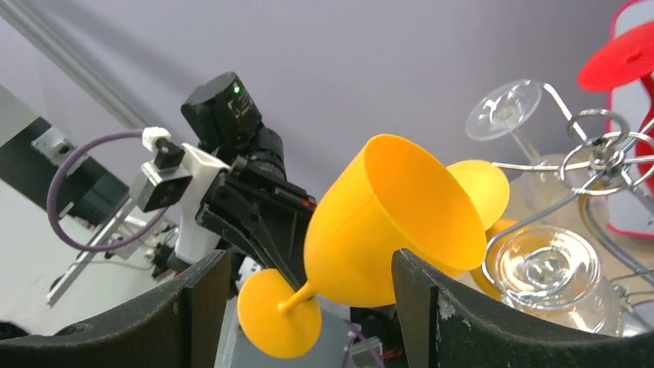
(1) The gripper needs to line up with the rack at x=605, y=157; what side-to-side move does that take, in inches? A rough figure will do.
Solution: 8 inches right
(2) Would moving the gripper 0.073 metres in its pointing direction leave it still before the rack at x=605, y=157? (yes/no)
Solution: yes
